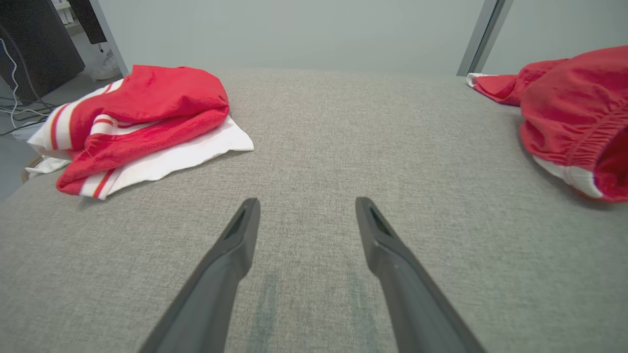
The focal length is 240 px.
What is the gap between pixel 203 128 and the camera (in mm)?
217

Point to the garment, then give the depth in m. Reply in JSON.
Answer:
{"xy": [573, 107], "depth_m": 0.182}

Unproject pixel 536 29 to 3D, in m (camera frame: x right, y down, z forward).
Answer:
(0.549, -0.391, 0.550)

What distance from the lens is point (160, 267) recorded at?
142 mm

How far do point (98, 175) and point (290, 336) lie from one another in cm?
18.3

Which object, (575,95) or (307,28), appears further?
(307,28)

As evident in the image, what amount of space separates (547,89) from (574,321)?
195 millimetres

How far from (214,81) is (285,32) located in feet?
1.520

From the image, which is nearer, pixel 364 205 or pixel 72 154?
pixel 364 205

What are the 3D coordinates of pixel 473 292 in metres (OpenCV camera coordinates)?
(0.090, 0.059, 0.132)

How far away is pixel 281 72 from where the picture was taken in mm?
362

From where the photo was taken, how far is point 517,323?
122 millimetres

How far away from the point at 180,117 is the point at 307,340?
207mm

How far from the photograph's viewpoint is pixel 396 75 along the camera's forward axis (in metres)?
0.362

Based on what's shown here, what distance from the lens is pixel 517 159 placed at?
0.668ft

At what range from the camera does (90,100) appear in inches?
7.41

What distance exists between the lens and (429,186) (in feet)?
0.593

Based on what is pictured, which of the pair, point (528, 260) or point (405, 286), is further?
point (528, 260)
